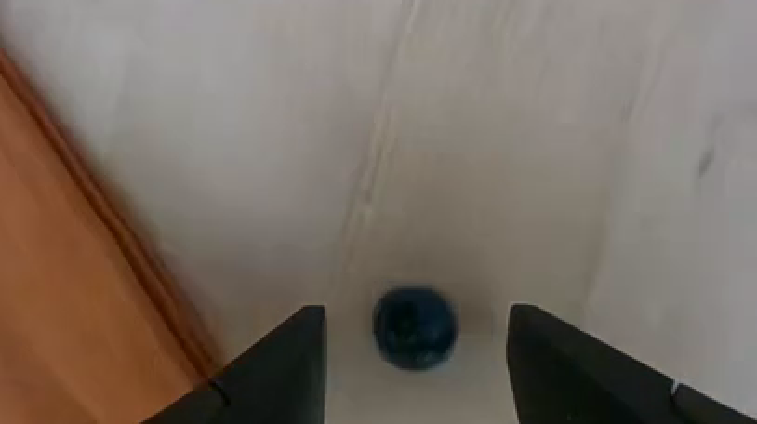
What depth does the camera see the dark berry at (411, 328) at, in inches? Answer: around 4.7 inches
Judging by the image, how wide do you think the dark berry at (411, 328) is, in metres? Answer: around 0.017 metres
